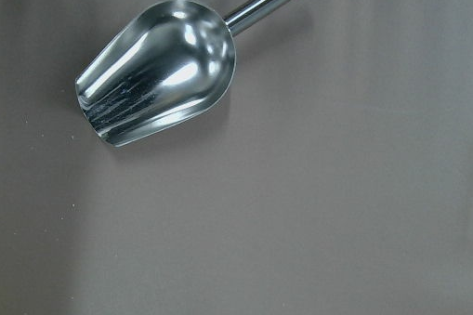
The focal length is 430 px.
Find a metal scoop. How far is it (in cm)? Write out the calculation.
Pixel: (167, 67)
Edge pixels: (167, 1), (234, 68)
Apparent span = sqrt((234 - 167)^2 + (68 - 1)^2) = 95 px
Physical span ≈ 7.9 cm
Distance = focal length * physical span / apparent span = 430 * 7.9 / 95 = 35.8 cm
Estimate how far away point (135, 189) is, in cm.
39.8
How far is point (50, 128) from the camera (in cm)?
39.3
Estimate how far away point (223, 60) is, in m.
0.36
